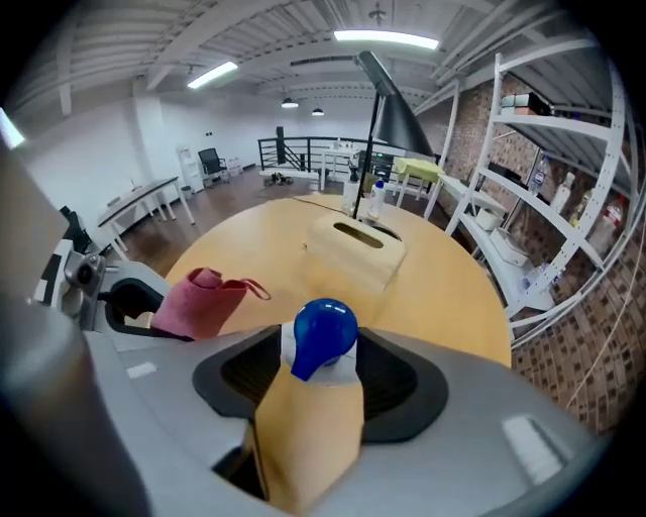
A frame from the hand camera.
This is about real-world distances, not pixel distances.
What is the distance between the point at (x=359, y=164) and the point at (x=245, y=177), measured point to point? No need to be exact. 284 centimeters
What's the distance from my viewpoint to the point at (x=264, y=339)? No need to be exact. 7 centimeters
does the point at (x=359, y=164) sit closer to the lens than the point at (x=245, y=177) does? yep
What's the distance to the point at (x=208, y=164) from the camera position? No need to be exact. 276 centimeters
